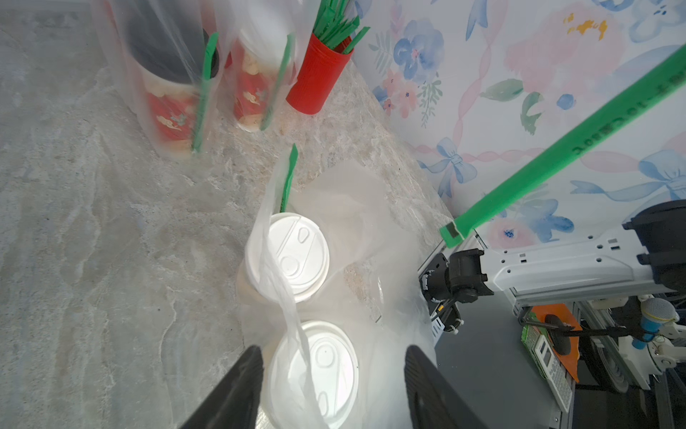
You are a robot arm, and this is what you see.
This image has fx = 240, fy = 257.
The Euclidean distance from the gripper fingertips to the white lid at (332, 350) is 5.8 in.
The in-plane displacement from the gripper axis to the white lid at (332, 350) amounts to 0.2 in left and 4.7 in down.
